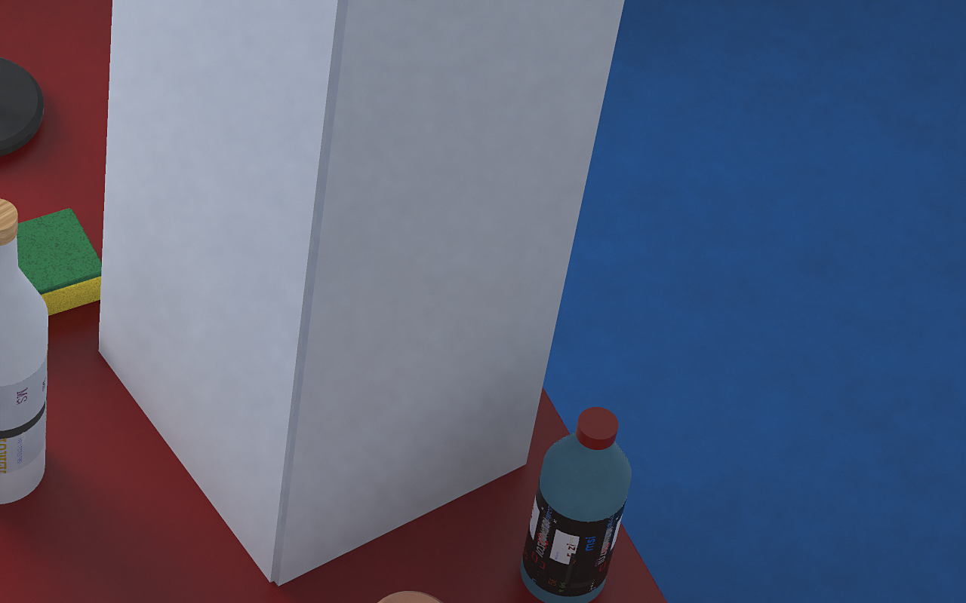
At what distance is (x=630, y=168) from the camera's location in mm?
4023

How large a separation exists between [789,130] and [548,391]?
0.532m

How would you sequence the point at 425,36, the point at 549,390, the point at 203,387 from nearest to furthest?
the point at 425,36 < the point at 203,387 < the point at 549,390

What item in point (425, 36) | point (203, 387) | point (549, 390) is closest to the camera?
point (425, 36)

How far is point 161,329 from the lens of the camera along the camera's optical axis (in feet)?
8.246

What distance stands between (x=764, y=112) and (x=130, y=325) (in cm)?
168.0

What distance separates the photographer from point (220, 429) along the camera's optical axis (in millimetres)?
2491

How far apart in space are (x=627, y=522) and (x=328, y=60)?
1.675 metres

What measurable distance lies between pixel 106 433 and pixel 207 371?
0.169 meters

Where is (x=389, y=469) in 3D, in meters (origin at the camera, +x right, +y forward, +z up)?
(-0.071, 2.501, -0.128)

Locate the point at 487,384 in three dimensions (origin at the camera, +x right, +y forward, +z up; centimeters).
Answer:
(0.4, 249.5, -6.2)

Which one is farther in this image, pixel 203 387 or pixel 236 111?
pixel 203 387

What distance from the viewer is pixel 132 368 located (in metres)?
2.601

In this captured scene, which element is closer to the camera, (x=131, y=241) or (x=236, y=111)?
(x=236, y=111)

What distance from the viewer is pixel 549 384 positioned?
12.459 ft

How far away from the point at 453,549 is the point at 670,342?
131.9cm

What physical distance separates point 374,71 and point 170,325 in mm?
455

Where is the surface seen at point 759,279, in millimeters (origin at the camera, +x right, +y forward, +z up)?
(329, 3935, 27)

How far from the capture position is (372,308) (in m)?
2.315

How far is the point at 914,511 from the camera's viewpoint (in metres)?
3.743

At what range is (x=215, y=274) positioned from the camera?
93.68 inches

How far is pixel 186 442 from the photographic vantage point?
100.94 inches
